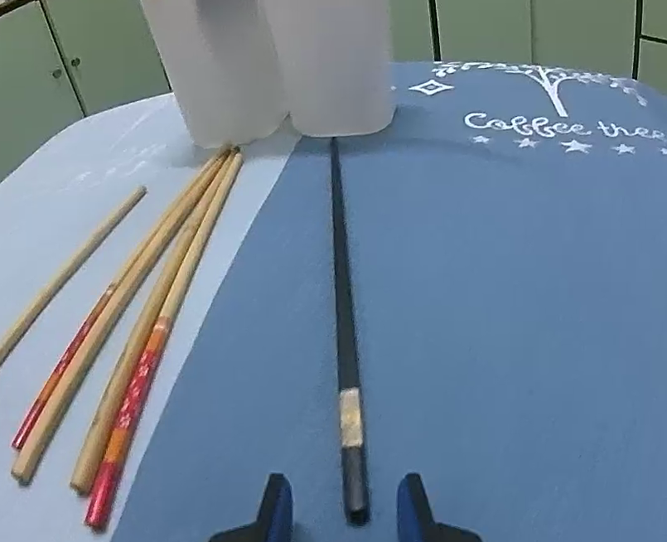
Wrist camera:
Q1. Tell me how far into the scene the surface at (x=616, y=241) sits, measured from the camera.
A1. Around 197 millimeters.

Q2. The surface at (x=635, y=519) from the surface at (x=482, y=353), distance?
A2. Around 73 millimeters.

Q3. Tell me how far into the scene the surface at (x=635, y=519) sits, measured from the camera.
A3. The camera is 106 millimeters from the surface at (x=635, y=519).

